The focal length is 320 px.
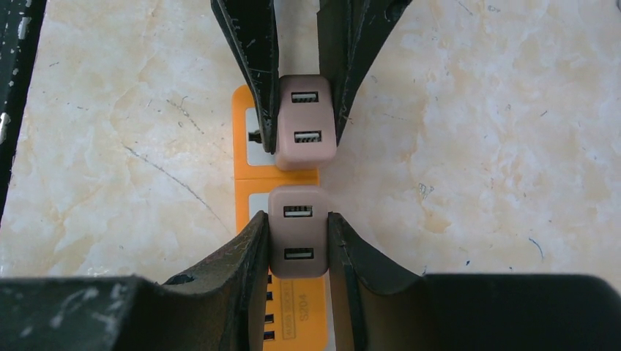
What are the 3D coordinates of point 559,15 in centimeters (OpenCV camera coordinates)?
(20.2, -13.1, 25.4)

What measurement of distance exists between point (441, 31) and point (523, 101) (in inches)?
3.29

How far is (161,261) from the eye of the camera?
0.199 metres

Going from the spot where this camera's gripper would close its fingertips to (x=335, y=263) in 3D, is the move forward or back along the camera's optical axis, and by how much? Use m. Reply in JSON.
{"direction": "back", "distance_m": 0.041}

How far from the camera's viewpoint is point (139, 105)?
20.4 cm

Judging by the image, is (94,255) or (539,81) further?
(539,81)

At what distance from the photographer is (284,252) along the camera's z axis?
13.3cm

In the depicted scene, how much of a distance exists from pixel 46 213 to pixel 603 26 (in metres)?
0.434

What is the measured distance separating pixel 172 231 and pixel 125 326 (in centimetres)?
18.3

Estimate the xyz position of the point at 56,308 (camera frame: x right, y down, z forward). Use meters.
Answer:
(-0.026, 0.013, 0.032)

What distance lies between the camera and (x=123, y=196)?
19.9 centimetres

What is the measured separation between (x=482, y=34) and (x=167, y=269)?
28.4 cm

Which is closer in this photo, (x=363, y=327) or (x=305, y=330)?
(x=363, y=327)

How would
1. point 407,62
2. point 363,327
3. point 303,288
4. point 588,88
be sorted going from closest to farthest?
point 363,327, point 303,288, point 407,62, point 588,88

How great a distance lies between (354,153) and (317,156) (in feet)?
0.285

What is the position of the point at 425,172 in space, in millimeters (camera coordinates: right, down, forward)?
(83, -3, 228)

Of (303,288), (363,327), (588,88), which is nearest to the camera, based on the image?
(363,327)

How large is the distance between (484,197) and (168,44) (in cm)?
24.8

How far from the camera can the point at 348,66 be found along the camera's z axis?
0.126 meters

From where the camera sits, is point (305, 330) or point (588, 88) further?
point (588, 88)

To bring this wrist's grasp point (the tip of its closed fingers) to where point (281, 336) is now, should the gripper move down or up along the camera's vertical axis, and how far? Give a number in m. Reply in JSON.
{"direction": "down", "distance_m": 0.070}

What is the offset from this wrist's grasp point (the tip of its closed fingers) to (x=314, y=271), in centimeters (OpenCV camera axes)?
(0.6, 1.9, -1.5)

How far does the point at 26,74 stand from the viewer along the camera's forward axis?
19.5 centimetres

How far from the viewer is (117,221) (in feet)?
0.647

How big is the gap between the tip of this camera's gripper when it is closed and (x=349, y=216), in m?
0.076

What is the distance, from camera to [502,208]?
235 mm

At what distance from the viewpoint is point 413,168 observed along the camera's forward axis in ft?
0.745
